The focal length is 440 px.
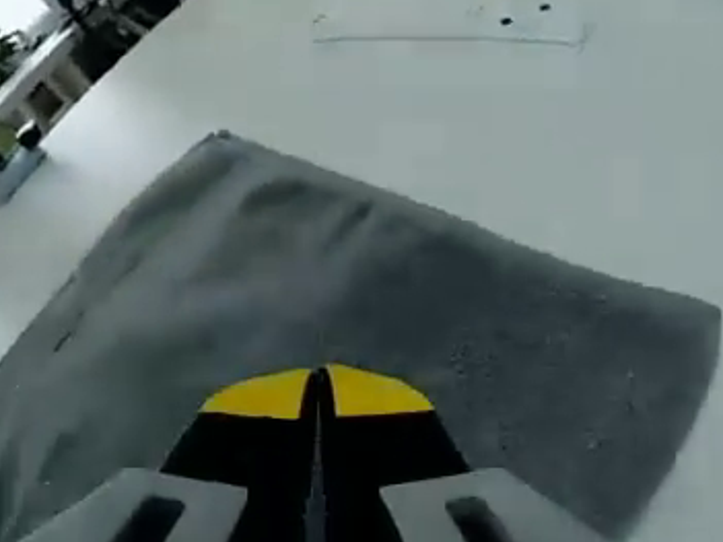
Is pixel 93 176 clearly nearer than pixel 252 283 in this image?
No

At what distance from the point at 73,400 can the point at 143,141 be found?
0.27 meters

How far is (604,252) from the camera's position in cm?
16.4

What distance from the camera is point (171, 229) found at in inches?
10.98

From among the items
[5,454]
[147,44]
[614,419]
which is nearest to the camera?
[614,419]

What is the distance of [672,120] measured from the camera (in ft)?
0.57

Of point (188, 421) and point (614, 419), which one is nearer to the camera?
point (614, 419)

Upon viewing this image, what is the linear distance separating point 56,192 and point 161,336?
327 millimetres

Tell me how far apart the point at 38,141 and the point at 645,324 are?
0.72 metres

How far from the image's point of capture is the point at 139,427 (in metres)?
0.20

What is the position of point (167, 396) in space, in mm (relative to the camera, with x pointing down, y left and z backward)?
(70, 96, -204)

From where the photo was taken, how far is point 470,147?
222mm

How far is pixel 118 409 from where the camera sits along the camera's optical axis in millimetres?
210

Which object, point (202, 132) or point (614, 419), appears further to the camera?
point (202, 132)

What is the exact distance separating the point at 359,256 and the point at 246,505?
15.7cm

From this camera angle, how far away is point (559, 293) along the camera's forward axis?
16.3cm

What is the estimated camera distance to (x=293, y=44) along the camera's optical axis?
1.207ft

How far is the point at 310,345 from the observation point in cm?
19.4

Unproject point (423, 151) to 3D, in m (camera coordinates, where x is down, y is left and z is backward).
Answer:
(-0.065, -0.035, -0.233)

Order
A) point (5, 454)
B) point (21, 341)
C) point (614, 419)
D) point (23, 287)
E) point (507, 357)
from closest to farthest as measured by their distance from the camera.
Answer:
point (614, 419)
point (507, 357)
point (5, 454)
point (21, 341)
point (23, 287)

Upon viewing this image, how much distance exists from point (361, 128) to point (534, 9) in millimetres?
163

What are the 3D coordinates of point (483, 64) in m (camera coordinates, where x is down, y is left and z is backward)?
(-0.128, -0.082, -0.251)

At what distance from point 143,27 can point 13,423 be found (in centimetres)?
218.9
